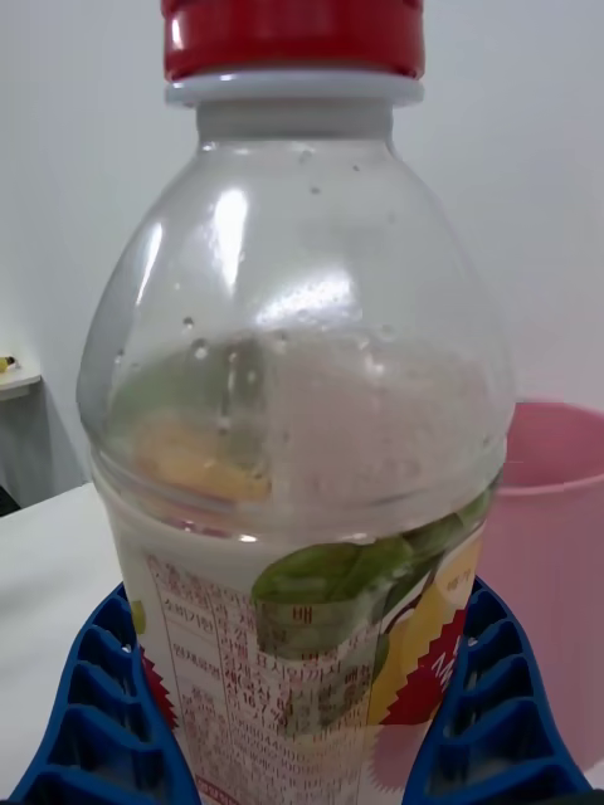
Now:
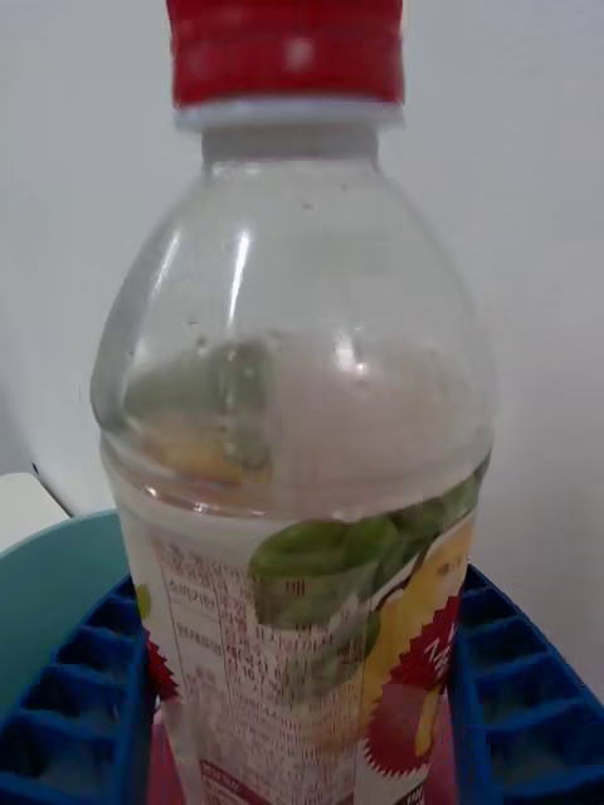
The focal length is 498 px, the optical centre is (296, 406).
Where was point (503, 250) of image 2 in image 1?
[538, 144]
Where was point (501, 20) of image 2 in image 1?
[524, 48]
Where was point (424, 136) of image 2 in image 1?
[492, 103]
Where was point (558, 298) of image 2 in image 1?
[567, 158]
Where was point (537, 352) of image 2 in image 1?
[562, 188]
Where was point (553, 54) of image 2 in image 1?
[548, 56]
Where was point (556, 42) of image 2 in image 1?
[549, 51]
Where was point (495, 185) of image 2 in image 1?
[530, 116]
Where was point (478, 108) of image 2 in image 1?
[518, 85]
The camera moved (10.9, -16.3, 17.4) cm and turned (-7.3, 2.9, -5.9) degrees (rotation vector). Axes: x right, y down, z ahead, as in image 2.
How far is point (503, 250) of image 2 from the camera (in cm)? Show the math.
Match in image 1: (538, 144)
Lens distortion: small
Corrected for the turn = (538, 144) rotated by (7.3, -2.9, 5.9) degrees = (554, 92)
Shift in y = 92 - 250 = -158 px
Pixels from centre = 92 - 406 = -314 px
Depth = (focal length * move down - pixels from centre * move ahead) / shift = (498 * (-16.3) - (-314) * 17.4) / (-158) = (-8117.4 - (-5463.6)) / (-158) = -2653.8 / (-158) = 16.8 cm
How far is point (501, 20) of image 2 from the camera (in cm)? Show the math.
Match in image 1: (524, 48)
Lens distortion: too large to triangulate
Depth ~ 14.1 cm
